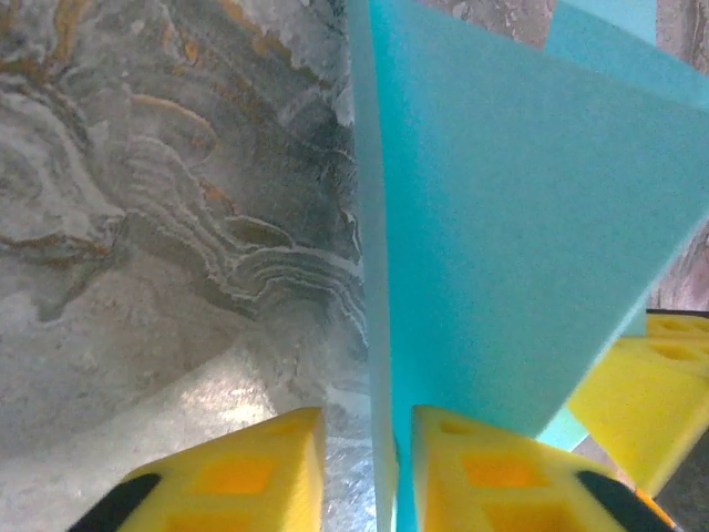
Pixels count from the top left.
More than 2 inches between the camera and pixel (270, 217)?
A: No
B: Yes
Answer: B
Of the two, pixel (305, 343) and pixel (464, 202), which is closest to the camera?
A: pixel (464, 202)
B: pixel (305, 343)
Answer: A
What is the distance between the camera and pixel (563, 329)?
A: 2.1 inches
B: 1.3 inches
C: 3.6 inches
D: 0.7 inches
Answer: C
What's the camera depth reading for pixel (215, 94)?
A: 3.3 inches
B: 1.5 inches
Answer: A
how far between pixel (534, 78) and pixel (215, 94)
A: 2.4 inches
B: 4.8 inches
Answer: A
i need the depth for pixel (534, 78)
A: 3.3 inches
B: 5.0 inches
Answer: A
